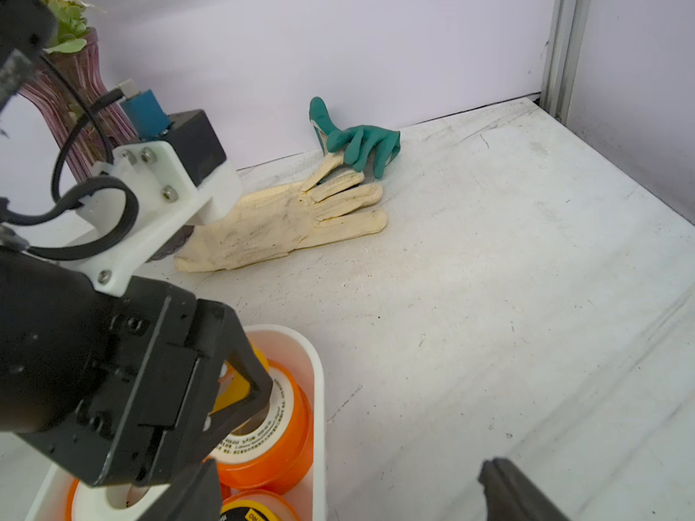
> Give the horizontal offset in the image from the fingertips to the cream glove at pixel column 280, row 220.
Left: 3 inches
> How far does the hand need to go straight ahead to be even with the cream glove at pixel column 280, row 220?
Approx. 14 inches
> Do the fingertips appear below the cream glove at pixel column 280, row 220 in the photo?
Yes
